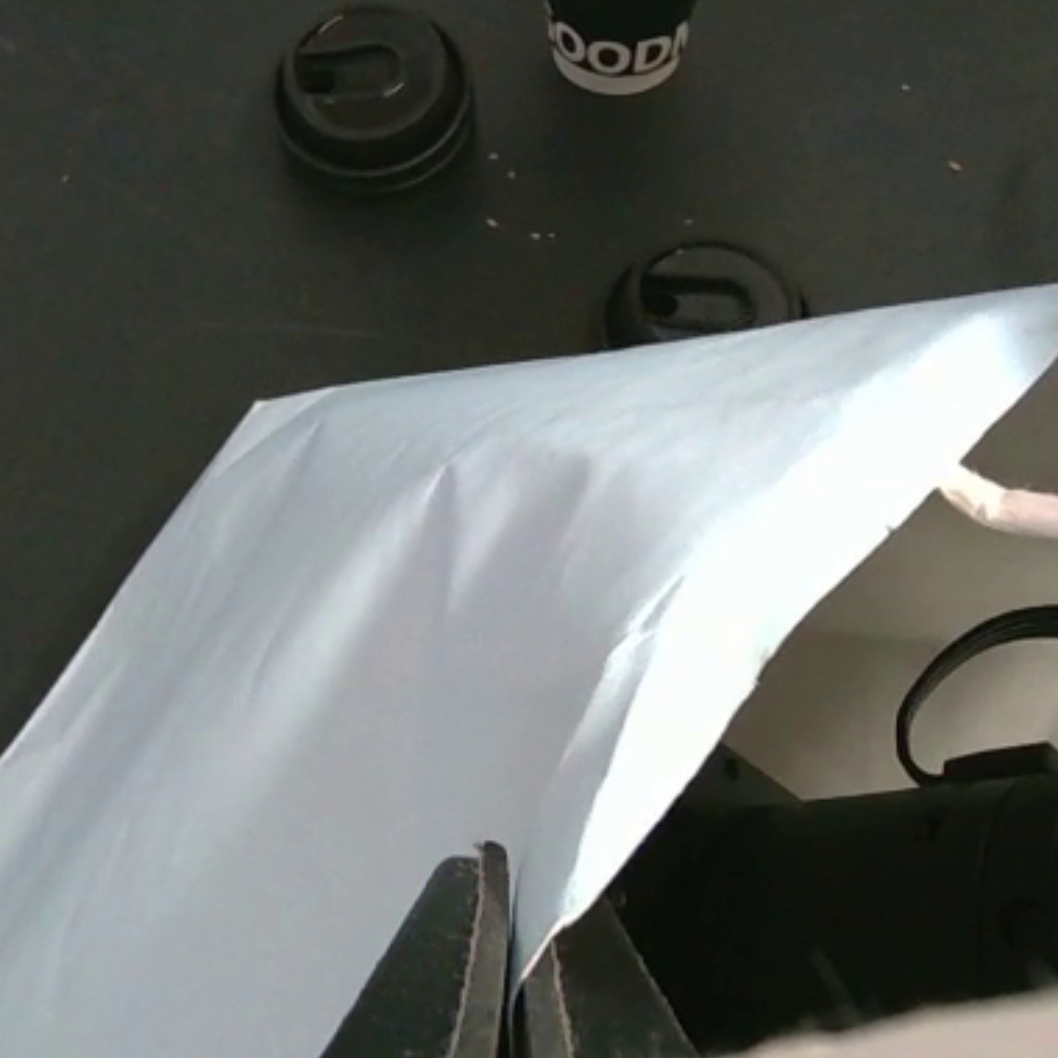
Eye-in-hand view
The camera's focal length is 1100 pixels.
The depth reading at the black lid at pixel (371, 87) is 0.462 metres.
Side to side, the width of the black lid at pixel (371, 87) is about 0.083 metres.
